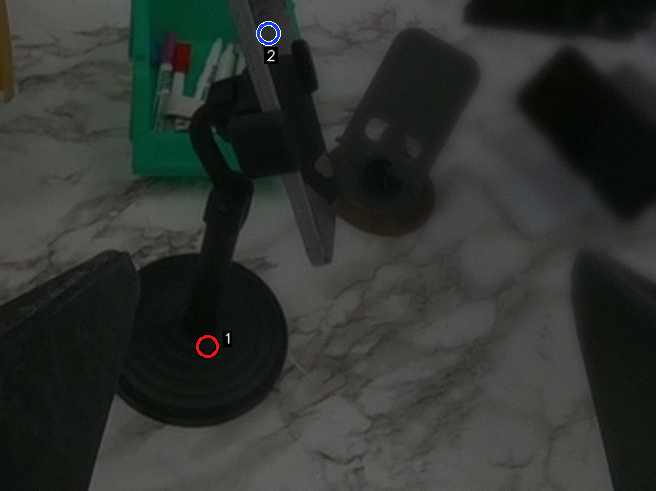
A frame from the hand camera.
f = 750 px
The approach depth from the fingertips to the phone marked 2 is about 14.2 cm.
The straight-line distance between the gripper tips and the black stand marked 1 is 32.1 cm.
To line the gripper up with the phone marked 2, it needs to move 3.9 cm left.
